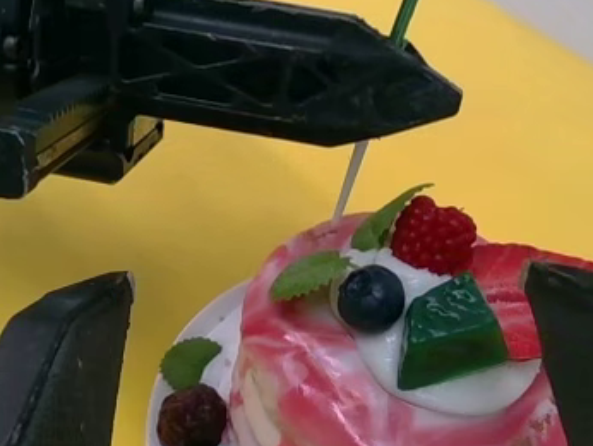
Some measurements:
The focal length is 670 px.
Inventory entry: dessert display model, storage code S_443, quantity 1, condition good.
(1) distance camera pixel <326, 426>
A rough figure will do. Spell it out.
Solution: One hundred forty-one millimetres
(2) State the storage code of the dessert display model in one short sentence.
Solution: The storage code of the dessert display model is S_443.
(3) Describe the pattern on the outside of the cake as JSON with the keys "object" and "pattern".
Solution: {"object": "cake", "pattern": "marbled pink and white streaks"}
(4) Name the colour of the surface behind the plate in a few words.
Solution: Bright yellow
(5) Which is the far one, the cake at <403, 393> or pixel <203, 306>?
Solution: Pixel <203, 306>
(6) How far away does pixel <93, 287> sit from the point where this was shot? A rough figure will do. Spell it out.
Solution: Ninety-three millimetres
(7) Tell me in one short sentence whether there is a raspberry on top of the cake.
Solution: Yes, there is a raspberry on top of the cake.
